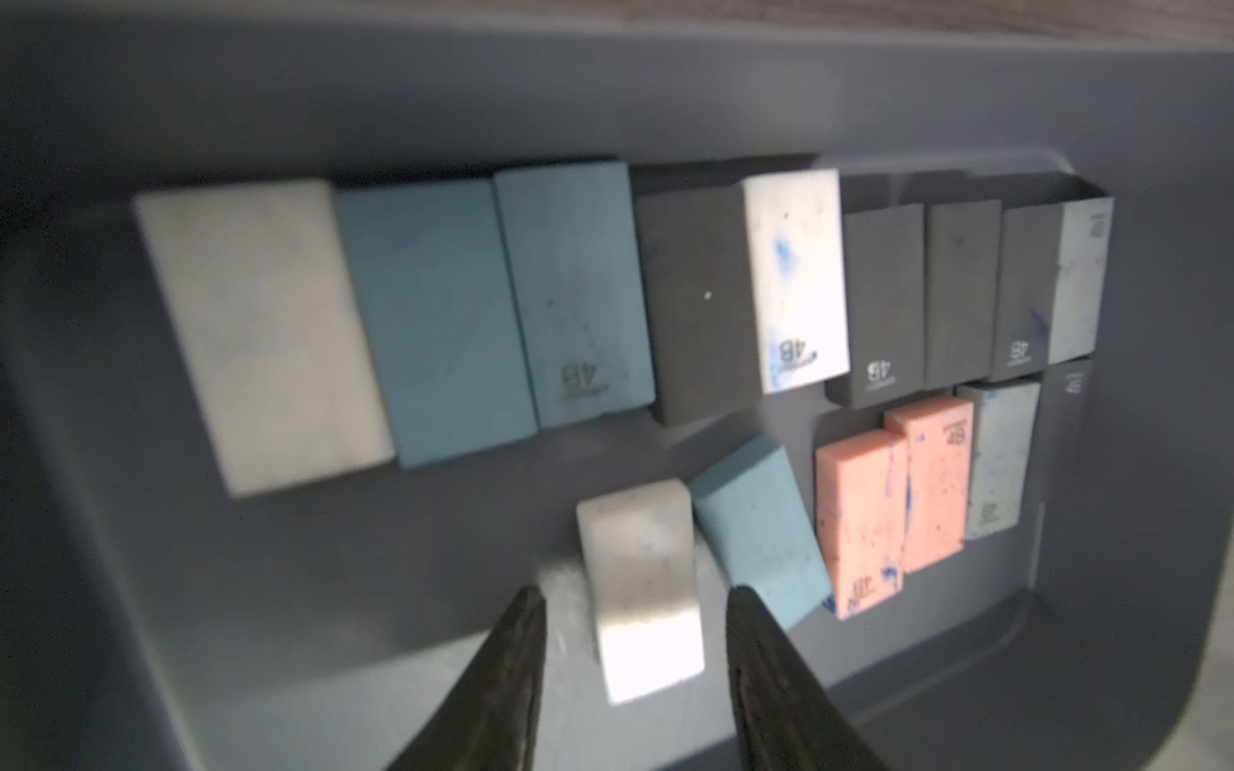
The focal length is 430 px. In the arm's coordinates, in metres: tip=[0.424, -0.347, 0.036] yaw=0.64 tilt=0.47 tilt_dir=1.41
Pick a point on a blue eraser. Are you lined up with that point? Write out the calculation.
Blue eraser: pixel (754, 529)
Spot straight below the gripper: (628, 614)
Offset right in the picture ≈ 0.030 m
Offset up in the picture ≈ 0.015 m
Picture right, in the arm's axes = (cos(yaw), sin(yaw)) = (cos(0.64), sin(0.64)) = (0.802, 0.597)
Picture up, in the arm's axes = (-sin(yaw), cos(yaw)) = (-0.597, 0.802)
Move = offset right · picture right + offset up · picture up = 0.030 · (0.802, 0.597) + 0.015 · (-0.597, 0.802) = (0.015, 0.030) m
New position = tip + move = (0.424, -0.347) + (0.015, 0.030) = (0.439, -0.317) m
Length of the move = √(0.015² + 0.030²) = 0.034 m
Lined up (within 0.02 m)? 0.034 ≥ 0.02, so no
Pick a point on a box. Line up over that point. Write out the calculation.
Box: pixel (268, 602)
Spot straight below the gripper: (628, 614)
Offset right in the picture ≈ -0.069 m
Offset up in the picture ≈ 0.011 m
Picture right, in the arm's axes = (cos(yaw), sin(yaw)) = (cos(0.64), sin(0.64)) = (0.802, 0.597)
Picture up, in the arm's axes = (-sin(yaw), cos(yaw)) = (-0.597, 0.802)
Move = offset right · picture right + offset up · picture up = -0.069 · (0.802, 0.597) + 0.011 · (-0.597, 0.802) = (-0.062, -0.032) m
New position = tip + move = (0.424, -0.347) + (-0.062, -0.032) = (0.362, -0.379) m
Length of the move = √((-0.062)² + (-0.032)²) = 0.070 m
Lined up to begin with (within 0.02 m)? 0.070 ≥ 0.02, so no
